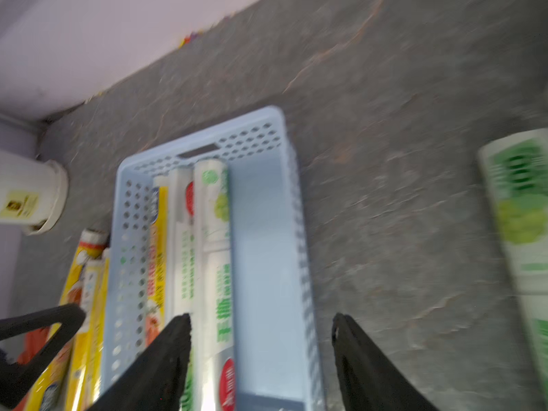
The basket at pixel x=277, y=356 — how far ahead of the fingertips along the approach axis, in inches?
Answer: about 4.1 in
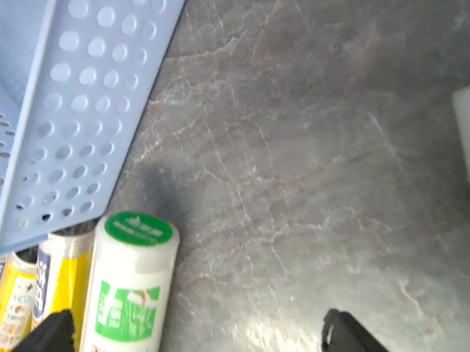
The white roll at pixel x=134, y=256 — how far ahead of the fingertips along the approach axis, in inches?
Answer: about 2.4 in
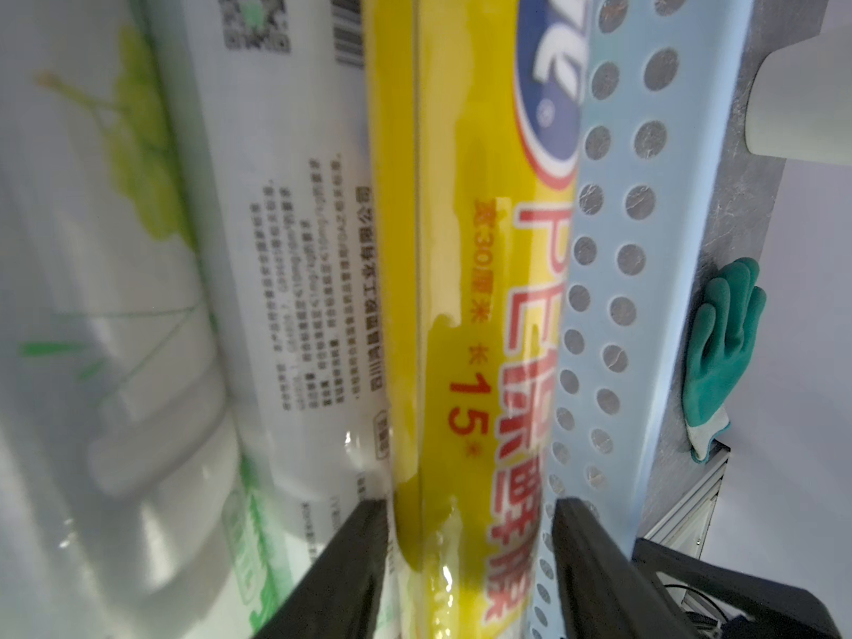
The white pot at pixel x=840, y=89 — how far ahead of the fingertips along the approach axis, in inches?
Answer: about 7.6 in
